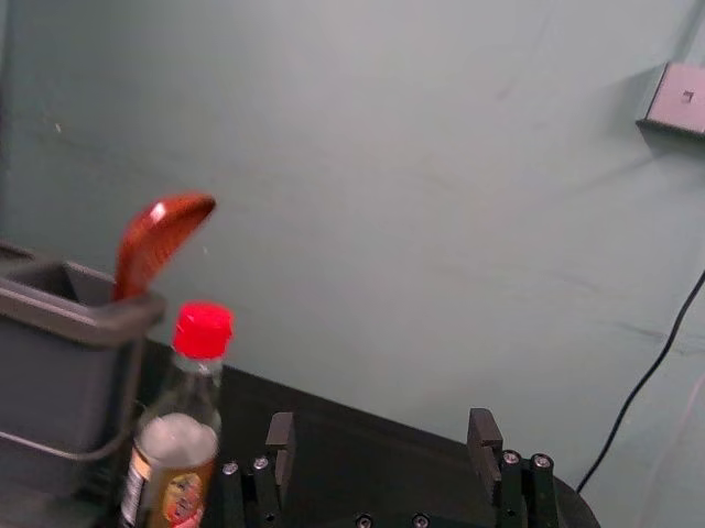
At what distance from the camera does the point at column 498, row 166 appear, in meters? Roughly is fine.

Maybe 0.72 meters.

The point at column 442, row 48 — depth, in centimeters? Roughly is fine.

It's about 69 centimeters away.

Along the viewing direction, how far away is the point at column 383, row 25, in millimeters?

Close to 692 millimeters.

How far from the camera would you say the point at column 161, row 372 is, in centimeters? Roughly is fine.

Roughly 48 centimeters from the viewpoint.

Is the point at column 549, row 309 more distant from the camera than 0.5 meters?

yes

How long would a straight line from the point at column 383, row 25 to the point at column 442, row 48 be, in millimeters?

Close to 101 millimeters.

